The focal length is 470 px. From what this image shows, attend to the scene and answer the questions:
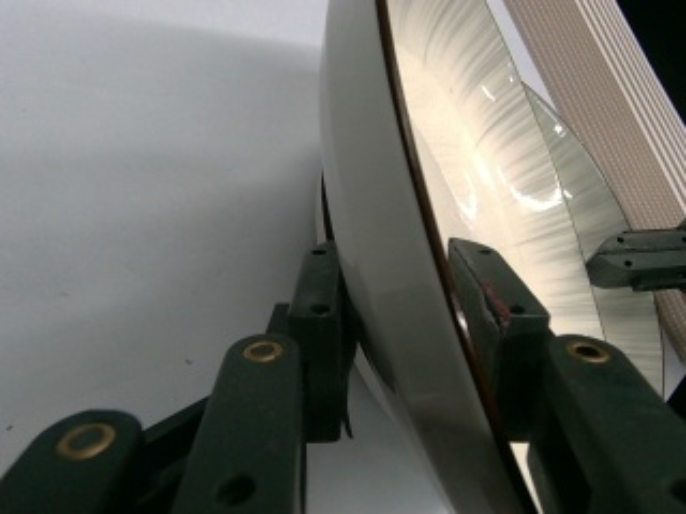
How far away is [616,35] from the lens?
1.609 feet

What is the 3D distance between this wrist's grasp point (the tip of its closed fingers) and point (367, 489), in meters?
0.074

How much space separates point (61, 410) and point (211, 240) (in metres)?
0.061

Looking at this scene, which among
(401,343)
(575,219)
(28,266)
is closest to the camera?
(401,343)

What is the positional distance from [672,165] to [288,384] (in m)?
0.511

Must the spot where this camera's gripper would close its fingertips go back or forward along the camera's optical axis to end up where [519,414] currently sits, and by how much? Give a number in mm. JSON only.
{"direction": "back", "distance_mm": 39}

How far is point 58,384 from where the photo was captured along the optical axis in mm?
110

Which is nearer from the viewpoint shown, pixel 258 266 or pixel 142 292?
pixel 142 292

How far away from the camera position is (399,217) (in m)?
0.066

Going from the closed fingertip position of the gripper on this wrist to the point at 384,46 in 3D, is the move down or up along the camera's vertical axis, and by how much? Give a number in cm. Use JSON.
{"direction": "up", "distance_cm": 3.9}

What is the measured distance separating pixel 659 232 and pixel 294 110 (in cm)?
17.3

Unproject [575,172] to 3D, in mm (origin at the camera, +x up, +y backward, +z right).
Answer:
(40, -219, 111)

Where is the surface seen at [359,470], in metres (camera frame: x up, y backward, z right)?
(-0.068, -0.147, 0.005)

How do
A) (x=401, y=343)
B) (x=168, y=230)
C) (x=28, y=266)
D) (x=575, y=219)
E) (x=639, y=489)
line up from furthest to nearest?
(x=575, y=219) → (x=168, y=230) → (x=28, y=266) → (x=401, y=343) → (x=639, y=489)

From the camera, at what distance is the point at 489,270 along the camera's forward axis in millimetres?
86

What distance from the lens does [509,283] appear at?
8.2cm

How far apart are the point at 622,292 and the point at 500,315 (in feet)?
0.582

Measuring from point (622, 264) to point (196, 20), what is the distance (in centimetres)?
20.2

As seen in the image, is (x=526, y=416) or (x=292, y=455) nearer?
(x=292, y=455)

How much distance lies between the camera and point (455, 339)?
0.204ft

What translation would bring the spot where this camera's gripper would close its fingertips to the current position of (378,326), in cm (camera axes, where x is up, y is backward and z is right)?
(-0.3, 4.2, -0.6)

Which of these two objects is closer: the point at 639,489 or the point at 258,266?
the point at 639,489

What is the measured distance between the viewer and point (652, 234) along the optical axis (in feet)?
0.685

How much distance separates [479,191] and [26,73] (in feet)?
0.531

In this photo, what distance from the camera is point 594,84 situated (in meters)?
0.397

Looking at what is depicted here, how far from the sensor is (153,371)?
0.404ft

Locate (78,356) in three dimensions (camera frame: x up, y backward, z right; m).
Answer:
(-0.024, -0.115, -0.065)
